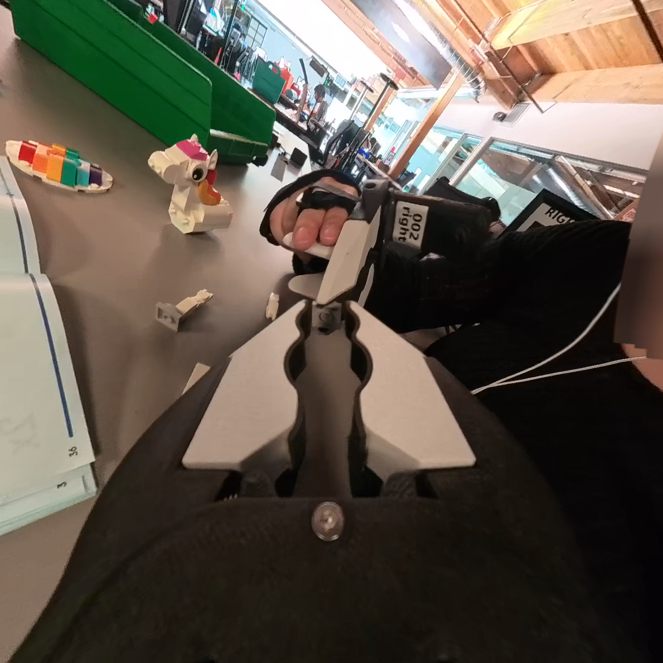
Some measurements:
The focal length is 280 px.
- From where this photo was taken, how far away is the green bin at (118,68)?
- About 354 millimetres.
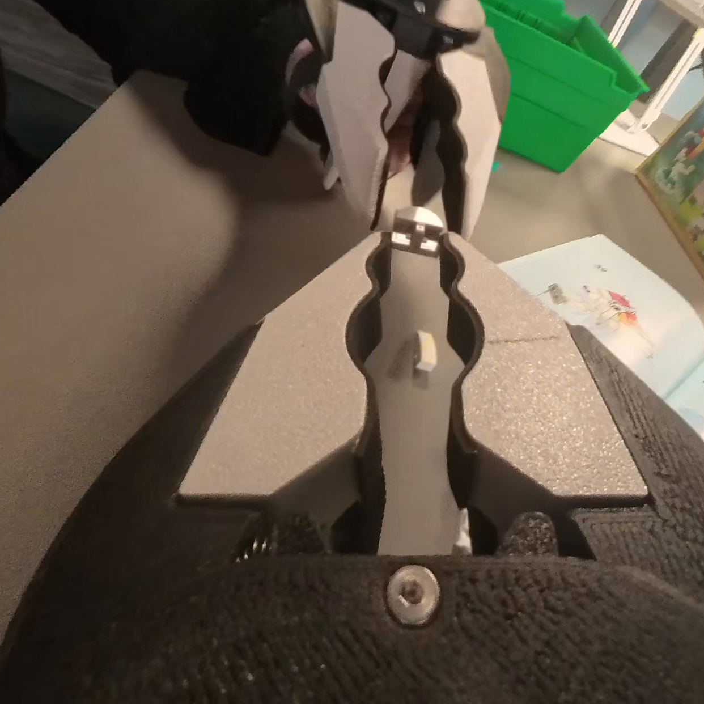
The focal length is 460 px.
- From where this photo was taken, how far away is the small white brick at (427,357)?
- About 217 millimetres.
